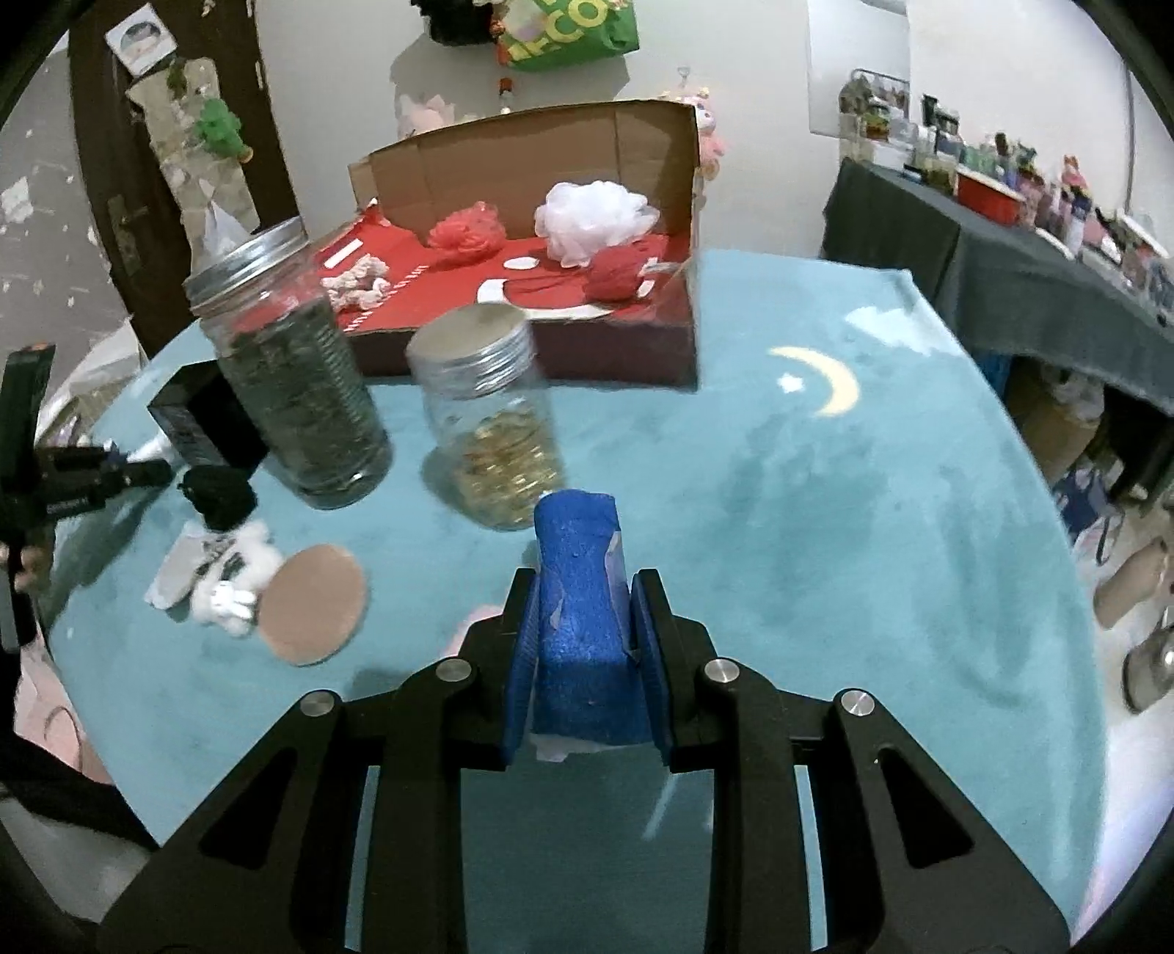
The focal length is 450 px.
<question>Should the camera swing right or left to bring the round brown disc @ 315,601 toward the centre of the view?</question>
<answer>left</answer>
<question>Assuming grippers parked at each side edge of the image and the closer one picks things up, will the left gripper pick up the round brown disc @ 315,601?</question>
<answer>yes</answer>
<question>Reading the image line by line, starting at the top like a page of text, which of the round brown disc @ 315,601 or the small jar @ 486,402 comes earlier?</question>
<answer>the small jar</answer>
